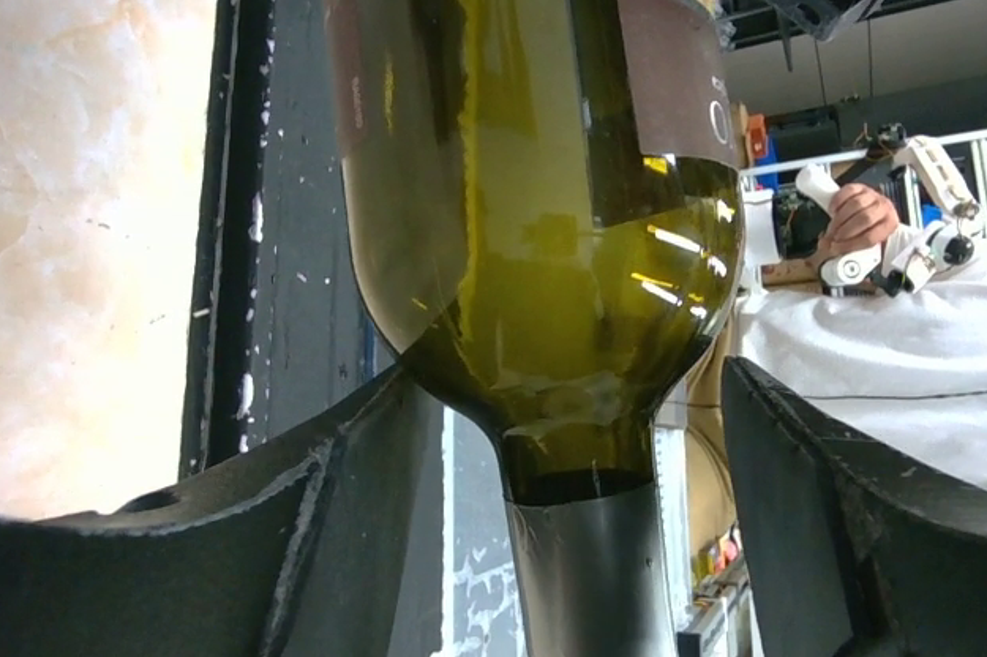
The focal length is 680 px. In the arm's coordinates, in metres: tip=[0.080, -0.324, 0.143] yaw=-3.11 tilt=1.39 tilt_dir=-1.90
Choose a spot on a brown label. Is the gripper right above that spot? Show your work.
Brown label: pixel (673, 46)
Spot straight below the gripper: (168, 408)
Offset right in the image ≈ -0.046 m (measured in the arm's xy plane; from this camera angle, the point appears right of the landing spot)
Offset up in the image ≈ 0.039 m
Image right, in the arm's axes = (cos(yaw), sin(yaw)) = (cos(-3.11), sin(-3.11)) = (-1.000, -0.032)
Image up, in the arm's axes = (-sin(yaw), cos(yaw)) = (0.032, -1.000)
Move = offset right × image right + offset up × image up = -0.046 × (-1.000, -0.032) + 0.039 × (0.032, -1.000) = (0.047, -0.038) m
New position = tip + move = (0.080, -0.324) + (0.047, -0.038) = (0.127, -0.362) m
Distance to move = √(0.047² + (-0.038)²) = 0.060 m
Lined up (within 0.02 m)? 0.060 ≥ 0.02, so no
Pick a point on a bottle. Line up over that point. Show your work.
Bottle: pixel (547, 228)
Spot straight below the gripper: (168, 408)
Offset right in the image ≈ -0.055 m (measured in the arm's xy plane; from this camera angle, the point appears right of the landing spot)
Offset up in the image ≈ 0.010 m
Image right, in the arm's axes = (cos(yaw), sin(yaw)) = (cos(-3.11), sin(-3.11)) = (-1.000, -0.032)
Image up, in the arm's axes = (-sin(yaw), cos(yaw)) = (0.032, -1.000)
Move = offset right × image right + offset up × image up = -0.055 × (-1.000, -0.032) + 0.010 × (0.032, -1.000) = (0.055, -0.008) m
New position = tip + move = (0.080, -0.324) + (0.055, -0.008) = (0.135, -0.332) m
Distance to move = √(0.055² + (-0.008)²) = 0.056 m
Lined up to begin with (within 0.02 m)? 0.056 ≥ 0.02, so no
